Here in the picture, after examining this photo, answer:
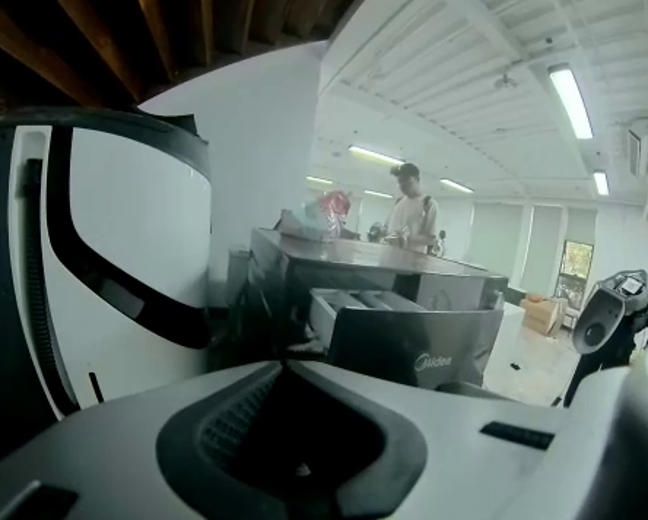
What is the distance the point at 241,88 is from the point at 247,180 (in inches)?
28.57

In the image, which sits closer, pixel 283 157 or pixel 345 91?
pixel 283 157

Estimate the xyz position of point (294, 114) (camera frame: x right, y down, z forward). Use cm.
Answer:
(-20.4, -118.3, 159.2)

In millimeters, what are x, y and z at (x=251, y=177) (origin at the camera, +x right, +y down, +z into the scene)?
(-539, -638, 1565)

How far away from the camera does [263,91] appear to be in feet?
4.632

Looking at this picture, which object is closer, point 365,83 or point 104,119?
point 104,119

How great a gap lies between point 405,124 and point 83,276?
398.4cm

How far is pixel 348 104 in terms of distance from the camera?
2627mm

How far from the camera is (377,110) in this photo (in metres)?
2.698

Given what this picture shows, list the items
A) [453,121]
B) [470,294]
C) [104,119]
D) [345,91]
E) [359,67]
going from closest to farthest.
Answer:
1. [104,119]
2. [470,294]
3. [359,67]
4. [345,91]
5. [453,121]

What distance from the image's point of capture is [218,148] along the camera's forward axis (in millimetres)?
1384

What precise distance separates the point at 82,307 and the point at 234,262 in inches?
42.59

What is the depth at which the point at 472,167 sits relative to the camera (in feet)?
14.876

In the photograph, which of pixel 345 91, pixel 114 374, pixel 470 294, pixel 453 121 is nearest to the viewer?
pixel 114 374

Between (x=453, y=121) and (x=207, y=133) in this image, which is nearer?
(x=207, y=133)

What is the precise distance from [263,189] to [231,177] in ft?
0.872

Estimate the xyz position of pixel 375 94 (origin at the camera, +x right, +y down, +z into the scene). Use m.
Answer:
(0.773, -2.180, 2.562)

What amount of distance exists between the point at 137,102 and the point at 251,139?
2.919 ft

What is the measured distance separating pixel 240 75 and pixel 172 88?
51.3 centimetres

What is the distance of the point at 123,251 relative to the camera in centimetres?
27.0

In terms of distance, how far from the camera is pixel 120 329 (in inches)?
10.79

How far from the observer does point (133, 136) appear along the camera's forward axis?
0.249 metres

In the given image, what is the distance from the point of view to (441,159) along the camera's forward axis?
4484 millimetres
